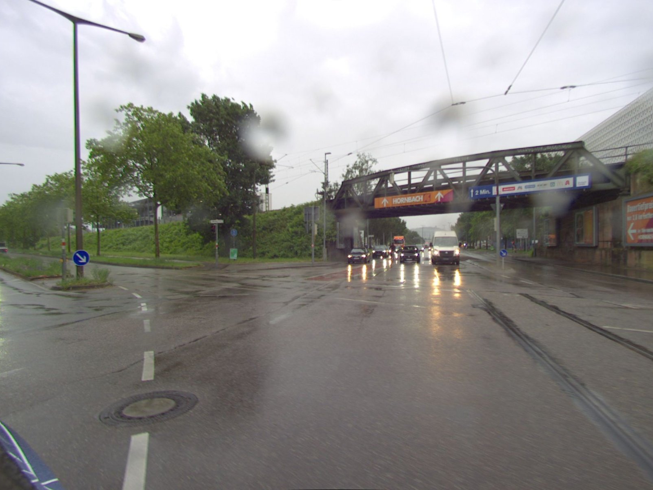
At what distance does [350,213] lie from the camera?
146 ft

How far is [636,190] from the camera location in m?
23.3

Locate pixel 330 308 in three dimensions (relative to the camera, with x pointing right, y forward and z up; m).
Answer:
(0.11, 10.18, -1.54)

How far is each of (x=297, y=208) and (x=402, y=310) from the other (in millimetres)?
38328

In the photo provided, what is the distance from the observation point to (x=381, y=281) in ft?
61.8

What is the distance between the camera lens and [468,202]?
34109mm

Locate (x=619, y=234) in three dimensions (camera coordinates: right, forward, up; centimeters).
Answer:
(1872, 2546, 67)

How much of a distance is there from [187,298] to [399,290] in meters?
7.01

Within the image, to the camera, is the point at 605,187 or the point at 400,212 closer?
the point at 605,187

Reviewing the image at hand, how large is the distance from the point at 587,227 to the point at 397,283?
70.7 ft

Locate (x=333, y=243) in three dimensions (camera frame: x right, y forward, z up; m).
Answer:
(0.69, 41.75, 0.14)

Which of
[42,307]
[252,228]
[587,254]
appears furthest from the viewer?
[252,228]

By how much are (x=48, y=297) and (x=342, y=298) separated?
31.3 ft

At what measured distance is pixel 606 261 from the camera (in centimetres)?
2717

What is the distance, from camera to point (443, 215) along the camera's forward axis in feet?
153

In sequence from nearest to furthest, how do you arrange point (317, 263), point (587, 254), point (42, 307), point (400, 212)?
point (42, 307)
point (587, 254)
point (317, 263)
point (400, 212)

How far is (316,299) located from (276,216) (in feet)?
135

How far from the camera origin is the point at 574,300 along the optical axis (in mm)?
10727

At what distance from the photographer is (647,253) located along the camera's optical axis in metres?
22.1

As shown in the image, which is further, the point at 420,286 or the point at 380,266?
the point at 380,266

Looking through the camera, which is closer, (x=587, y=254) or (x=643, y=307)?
(x=643, y=307)

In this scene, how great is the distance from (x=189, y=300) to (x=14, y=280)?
1420 cm

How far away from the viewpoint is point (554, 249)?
3808 cm
